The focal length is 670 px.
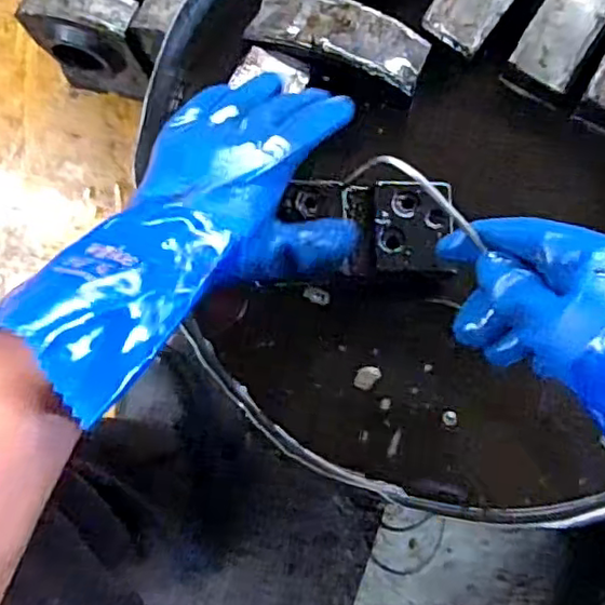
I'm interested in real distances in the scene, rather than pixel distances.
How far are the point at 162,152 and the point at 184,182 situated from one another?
0.125 ft

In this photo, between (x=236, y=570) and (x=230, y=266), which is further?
(x=236, y=570)

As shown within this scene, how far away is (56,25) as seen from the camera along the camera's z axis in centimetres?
86.9

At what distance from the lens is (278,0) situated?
1.852 ft

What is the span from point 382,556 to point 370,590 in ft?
0.123

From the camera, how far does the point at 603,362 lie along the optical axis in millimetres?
321

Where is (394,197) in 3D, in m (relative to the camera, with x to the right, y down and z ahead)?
(0.074, -0.085, 0.519)

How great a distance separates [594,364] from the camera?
0.325 metres

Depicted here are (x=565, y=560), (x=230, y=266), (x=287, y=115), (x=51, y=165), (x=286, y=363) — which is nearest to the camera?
(x=230, y=266)

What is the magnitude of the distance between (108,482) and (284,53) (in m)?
0.382

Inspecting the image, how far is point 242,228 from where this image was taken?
0.391 metres

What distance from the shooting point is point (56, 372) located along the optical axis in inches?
12.96

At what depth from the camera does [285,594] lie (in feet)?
2.751

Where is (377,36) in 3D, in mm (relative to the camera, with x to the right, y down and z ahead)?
(65, -230, 545)

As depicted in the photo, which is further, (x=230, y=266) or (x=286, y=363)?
(x=286, y=363)

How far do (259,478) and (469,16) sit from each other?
0.590 metres

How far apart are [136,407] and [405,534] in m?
0.358

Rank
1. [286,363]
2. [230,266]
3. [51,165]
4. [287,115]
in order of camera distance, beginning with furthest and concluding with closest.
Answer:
1. [51,165]
2. [286,363]
3. [287,115]
4. [230,266]

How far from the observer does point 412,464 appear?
1.757ft

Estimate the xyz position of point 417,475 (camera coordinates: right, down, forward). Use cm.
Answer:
(9.1, 13.1, 53.4)

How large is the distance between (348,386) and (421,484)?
93 millimetres

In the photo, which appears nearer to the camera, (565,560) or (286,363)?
(286,363)

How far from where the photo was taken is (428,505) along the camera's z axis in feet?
1.702
